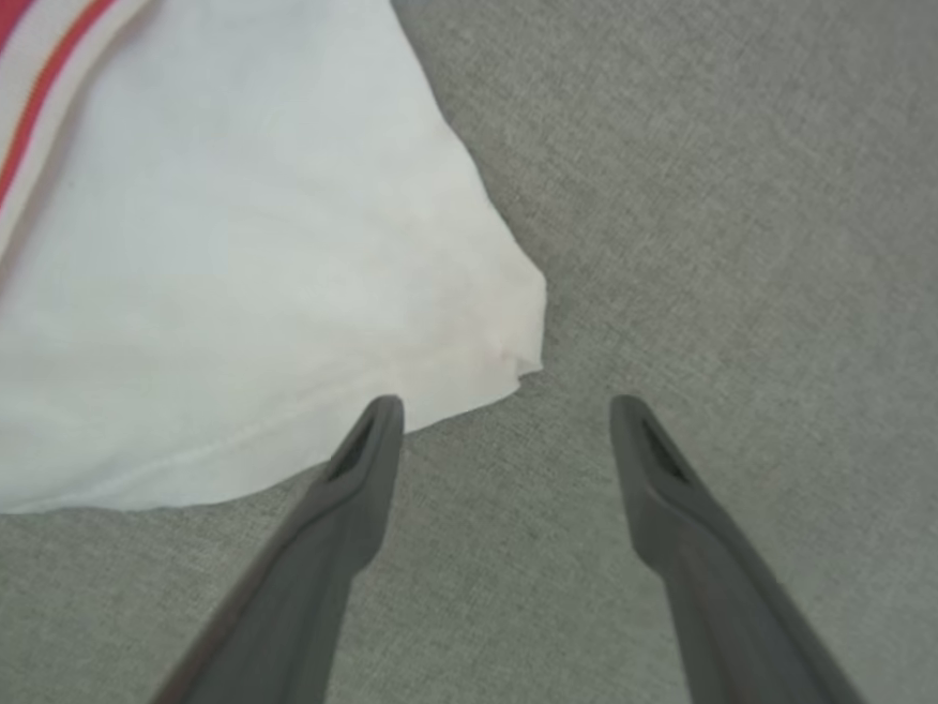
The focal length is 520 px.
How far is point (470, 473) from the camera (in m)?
0.14
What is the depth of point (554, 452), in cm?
14.6
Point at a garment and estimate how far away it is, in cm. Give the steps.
Pixel: (267, 269)
Endpoints: (95, 69), (253, 490)
Span in the image = sqrt((253 - 95)^2 + (490 - 69)^2) = 450 px
True span ≈ 10.3 cm
Depth = focal length * true span / span in the image = 520 * 10.3 / 450 = 11.9 cm
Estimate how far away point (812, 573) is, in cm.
17.0
